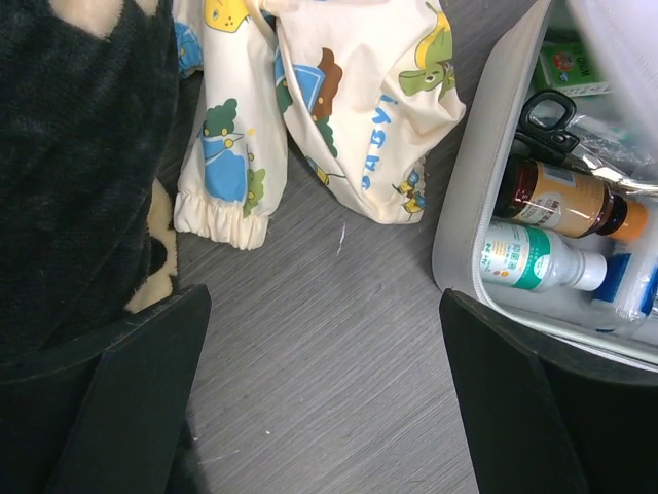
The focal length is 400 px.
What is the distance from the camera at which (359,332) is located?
1.025 ft

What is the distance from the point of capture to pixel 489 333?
0.10 meters

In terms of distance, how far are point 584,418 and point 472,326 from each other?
0.168 ft

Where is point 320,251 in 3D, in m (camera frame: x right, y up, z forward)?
(-0.007, -0.002, 0.310)

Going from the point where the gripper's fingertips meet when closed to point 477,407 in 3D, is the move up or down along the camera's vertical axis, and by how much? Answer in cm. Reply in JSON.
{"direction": "down", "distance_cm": 2.7}

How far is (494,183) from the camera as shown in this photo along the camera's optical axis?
0.752 feet

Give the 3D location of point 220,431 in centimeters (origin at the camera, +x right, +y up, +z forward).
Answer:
(-8.4, -14.2, 31.1)

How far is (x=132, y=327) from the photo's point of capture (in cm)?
10.0

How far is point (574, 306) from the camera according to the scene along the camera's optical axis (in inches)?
12.43

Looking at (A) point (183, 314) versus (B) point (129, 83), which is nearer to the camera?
(A) point (183, 314)

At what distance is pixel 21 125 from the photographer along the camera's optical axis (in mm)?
137

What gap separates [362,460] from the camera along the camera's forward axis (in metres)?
0.31

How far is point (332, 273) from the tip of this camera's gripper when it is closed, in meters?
0.16

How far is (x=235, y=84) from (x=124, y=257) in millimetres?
117

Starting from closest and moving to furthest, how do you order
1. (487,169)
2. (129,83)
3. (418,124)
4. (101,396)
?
(101,396), (129,83), (487,169), (418,124)

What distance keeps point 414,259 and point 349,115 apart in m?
0.12

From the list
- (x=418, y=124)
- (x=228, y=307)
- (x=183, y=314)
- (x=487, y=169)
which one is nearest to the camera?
(x=183, y=314)

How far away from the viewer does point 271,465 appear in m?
0.31

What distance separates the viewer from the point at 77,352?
84 mm

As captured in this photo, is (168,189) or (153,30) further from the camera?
(168,189)

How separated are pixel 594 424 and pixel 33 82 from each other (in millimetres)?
184

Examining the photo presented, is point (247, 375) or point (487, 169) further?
point (247, 375)

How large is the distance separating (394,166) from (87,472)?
0.23 m

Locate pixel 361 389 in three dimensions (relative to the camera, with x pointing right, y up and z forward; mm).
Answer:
(25, -109, 313)

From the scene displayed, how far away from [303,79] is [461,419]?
0.27 metres

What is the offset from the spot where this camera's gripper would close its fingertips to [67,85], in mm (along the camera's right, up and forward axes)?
(-97, 78, 1)

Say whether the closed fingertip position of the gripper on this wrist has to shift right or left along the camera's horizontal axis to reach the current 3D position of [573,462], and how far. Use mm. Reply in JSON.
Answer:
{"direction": "right", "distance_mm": 46}
